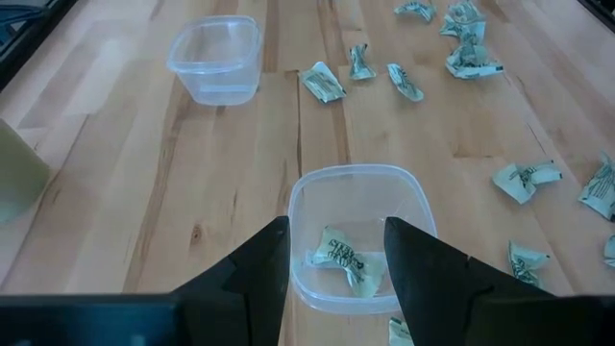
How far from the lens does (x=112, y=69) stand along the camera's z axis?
1.261 ft

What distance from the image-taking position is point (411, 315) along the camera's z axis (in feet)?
0.277

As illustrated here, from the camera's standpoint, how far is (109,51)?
1.340 feet

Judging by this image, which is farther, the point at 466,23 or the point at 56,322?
the point at 466,23

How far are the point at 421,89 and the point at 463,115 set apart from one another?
2.03 inches

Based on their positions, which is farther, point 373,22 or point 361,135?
point 373,22

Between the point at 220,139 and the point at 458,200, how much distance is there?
8.62 inches

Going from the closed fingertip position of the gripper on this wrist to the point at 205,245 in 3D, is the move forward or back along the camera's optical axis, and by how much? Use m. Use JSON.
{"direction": "forward", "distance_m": 0.129}

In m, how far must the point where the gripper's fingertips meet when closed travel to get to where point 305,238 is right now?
0.129

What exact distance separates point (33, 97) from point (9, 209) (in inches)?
6.87

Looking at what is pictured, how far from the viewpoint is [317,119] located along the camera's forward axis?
0.308 meters

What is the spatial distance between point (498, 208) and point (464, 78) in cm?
15.1

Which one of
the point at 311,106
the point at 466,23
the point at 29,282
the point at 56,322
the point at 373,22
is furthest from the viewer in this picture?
the point at 373,22

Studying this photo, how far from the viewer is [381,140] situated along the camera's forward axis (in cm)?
28.6

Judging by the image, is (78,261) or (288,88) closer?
(78,261)

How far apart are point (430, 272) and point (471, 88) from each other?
301 millimetres

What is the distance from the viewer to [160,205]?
26.3 centimetres

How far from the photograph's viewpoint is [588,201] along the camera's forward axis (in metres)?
0.231

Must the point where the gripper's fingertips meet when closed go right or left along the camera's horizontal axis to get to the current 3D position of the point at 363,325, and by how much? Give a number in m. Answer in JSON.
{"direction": "right", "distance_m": 0.024}

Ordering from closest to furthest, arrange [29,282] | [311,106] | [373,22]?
1. [29,282]
2. [311,106]
3. [373,22]

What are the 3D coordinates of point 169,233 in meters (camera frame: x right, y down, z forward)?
(-0.112, 0.045, 0.247)

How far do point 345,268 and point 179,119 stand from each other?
0.231 metres

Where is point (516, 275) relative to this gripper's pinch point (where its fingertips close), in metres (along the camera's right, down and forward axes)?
(0.123, 0.045, 0.090)

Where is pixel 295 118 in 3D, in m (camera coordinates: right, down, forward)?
(-0.015, -0.057, 0.311)

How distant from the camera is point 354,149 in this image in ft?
0.930

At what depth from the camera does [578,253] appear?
213 mm

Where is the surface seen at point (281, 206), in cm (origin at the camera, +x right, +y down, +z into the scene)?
(-2.4, 2.5, 25.4)
